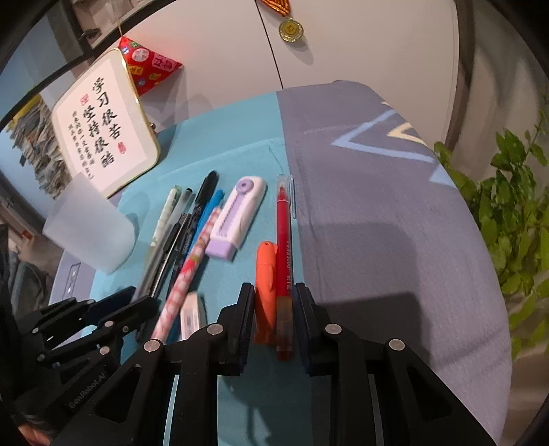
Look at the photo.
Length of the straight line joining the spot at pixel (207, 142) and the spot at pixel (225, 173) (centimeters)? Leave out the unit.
9.5
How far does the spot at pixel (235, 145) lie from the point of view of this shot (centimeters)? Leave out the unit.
24.3
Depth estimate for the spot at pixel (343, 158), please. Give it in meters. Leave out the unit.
0.185
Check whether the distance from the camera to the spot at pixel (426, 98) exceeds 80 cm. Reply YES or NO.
NO.
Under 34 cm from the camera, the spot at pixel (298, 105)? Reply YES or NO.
YES.
